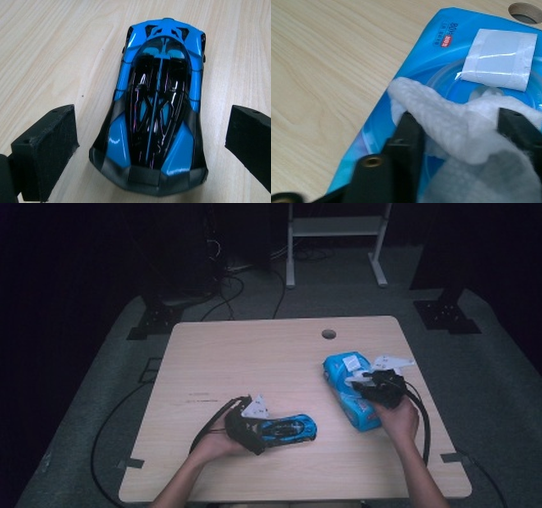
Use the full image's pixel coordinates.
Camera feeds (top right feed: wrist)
How much jaw opening does the white sticker at (500, 57) require? Answer in cm. Just the number. Answer: 3.7
Tell me the distance from the camera to the white sticker at (500, 57). Answer in cm. Just the number. Answer: 13.4
